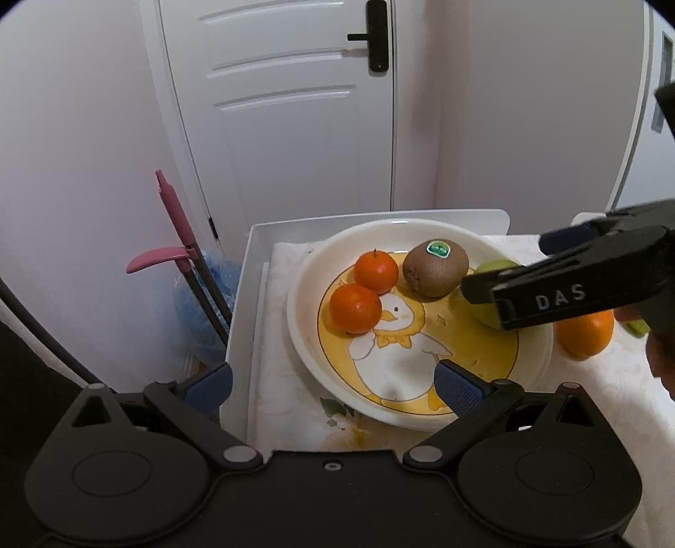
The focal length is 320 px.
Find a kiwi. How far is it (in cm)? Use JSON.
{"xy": [437, 265], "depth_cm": 23.5}
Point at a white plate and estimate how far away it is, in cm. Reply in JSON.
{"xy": [390, 235], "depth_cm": 29.0}
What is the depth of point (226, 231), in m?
1.299
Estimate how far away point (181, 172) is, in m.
1.056
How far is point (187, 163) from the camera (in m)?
1.040
